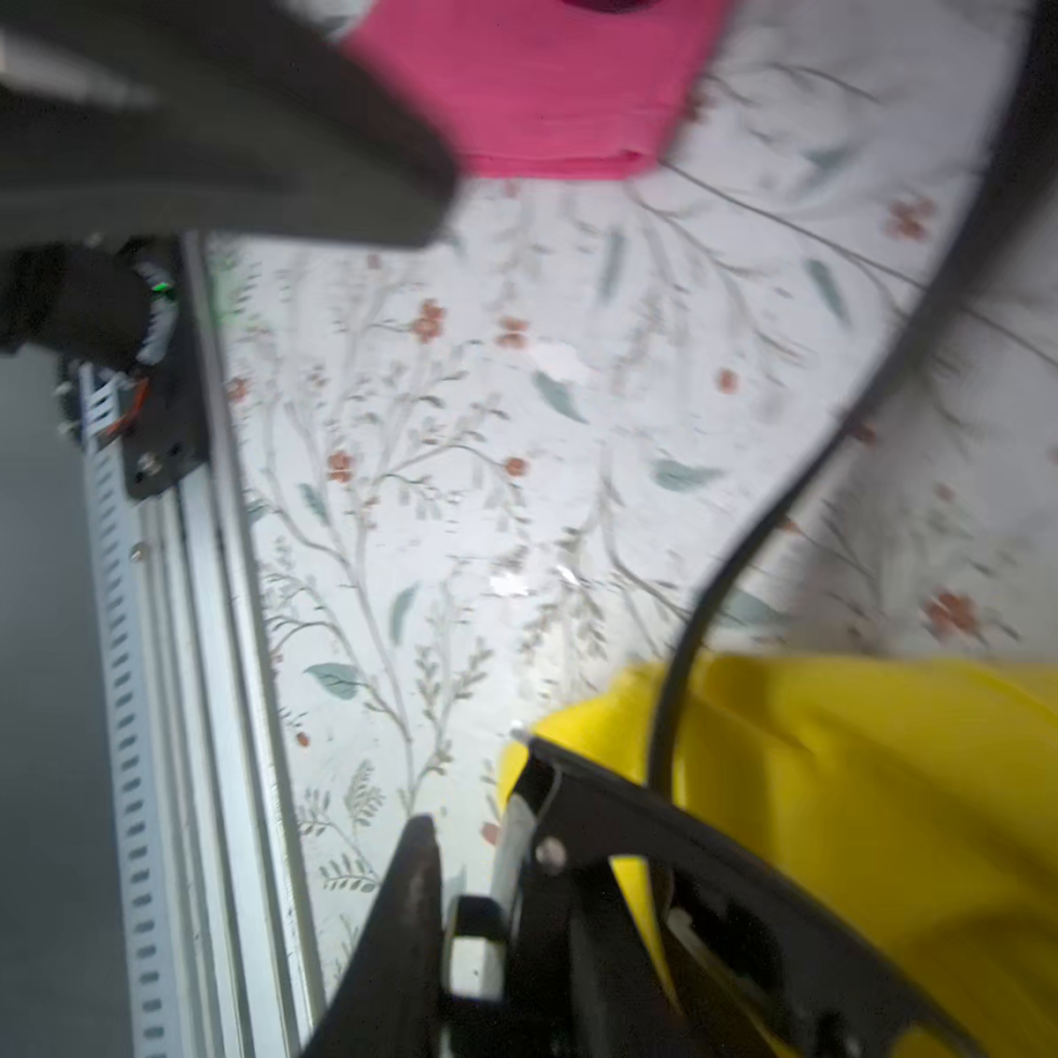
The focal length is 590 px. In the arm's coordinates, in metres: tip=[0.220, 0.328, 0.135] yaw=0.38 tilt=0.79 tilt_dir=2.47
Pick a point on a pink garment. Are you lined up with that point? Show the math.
Pink garment: pixel (547, 85)
Going straight down, the gripper lands at: (506, 855)
Offset right in the picture ≈ -0.034 m, ignoring height (the point only appears right of the landing spot because of the viewpoint)
Offset up in the picture ≈ 0.249 m
Picture right, in the arm's axes = (cos(yaw), sin(yaw)) = (cos(0.38), sin(0.38)) = (0.929, 0.371)
Picture up, in the arm's axes = (-sin(yaw), cos(yaw)) = (-0.371, 0.929)
Move = offset right · picture right + offset up · picture up = -0.034 · (0.929, 0.371) + 0.249 · (-0.371, 0.929) = (-0.124, 0.219) m
Goal = tip + move = (0.220, 0.328) + (-0.124, 0.219) = (0.096, 0.547) m
Length of the move = √((-0.124)² + 0.219²) = 0.252 m
Lined up (within 0.02 m)? 0.252 ≥ 0.02, so no
